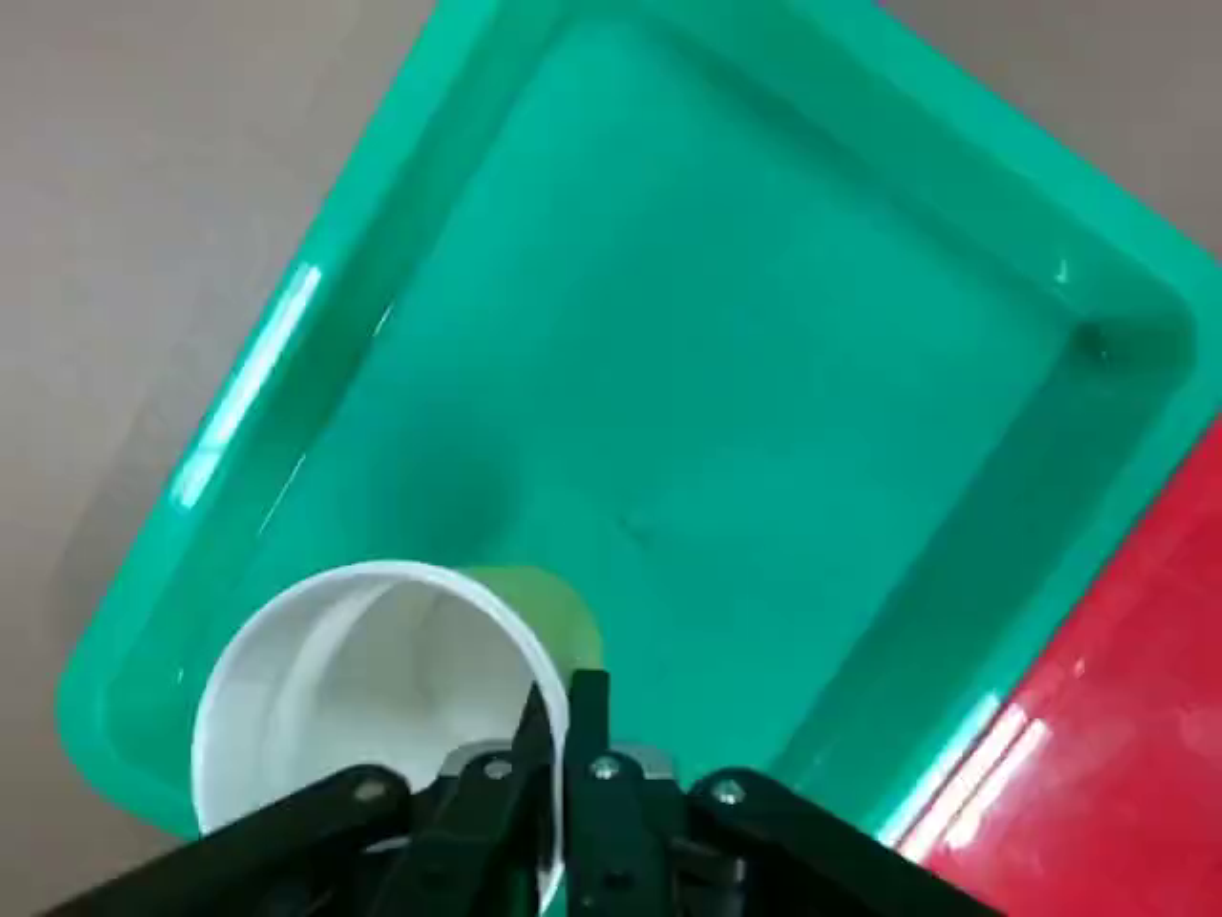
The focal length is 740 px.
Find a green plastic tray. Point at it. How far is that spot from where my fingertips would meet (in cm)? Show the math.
Where the fingertips would meet: at (575, 709), depth ~ 15.6 cm
Green plastic tray: at (707, 310), depth ~ 24.6 cm
Ahead = object depth - fingertip depth = 24.6 - 15.6 = 9.0 cm
Right of the fingertips ~ 3.9 cm
Down from the fingertips ~ -10.3 cm
Straight-line distance = sqrt(ahead**2 + right**2 + down**2) = sqrt(9.0**2 + 3.9**2 + (-10.3)**2) = 14.2 cm
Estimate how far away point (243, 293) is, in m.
0.241
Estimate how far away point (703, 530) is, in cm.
25.7
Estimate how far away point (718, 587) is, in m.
0.260
